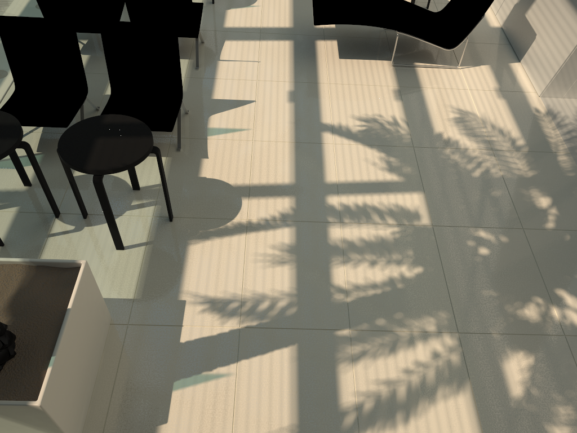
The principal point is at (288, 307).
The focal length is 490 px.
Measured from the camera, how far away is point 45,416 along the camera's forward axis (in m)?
2.65

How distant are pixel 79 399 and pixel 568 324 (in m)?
3.56

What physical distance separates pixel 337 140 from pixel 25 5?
156 inches

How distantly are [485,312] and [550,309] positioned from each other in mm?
532

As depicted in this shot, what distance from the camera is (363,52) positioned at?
6.12 metres

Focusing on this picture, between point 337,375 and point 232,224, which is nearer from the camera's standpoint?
point 337,375

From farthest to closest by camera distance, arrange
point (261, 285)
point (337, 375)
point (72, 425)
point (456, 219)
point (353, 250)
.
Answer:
point (456, 219)
point (353, 250)
point (261, 285)
point (337, 375)
point (72, 425)

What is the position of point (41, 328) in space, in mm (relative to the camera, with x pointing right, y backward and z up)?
(-1433, -2849, -122)

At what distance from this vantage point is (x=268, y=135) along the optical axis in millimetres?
5035

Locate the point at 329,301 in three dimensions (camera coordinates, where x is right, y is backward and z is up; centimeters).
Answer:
(32, -382, 5)

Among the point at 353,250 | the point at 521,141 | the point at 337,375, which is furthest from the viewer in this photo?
the point at 521,141

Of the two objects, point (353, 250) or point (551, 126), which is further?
point (551, 126)

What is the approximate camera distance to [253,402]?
3295mm

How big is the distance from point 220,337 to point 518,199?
311 centimetres

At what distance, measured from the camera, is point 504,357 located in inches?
141

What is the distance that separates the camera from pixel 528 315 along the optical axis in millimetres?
3828

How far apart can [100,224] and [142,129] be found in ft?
3.06

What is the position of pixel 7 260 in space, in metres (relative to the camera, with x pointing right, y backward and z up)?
(-1.77, -3.09, 0.30)

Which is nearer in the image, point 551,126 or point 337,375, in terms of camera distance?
point 337,375

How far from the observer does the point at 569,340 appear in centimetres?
371

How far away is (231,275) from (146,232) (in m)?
0.88

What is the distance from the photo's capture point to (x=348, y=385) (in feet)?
11.2

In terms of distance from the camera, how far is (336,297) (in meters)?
3.84
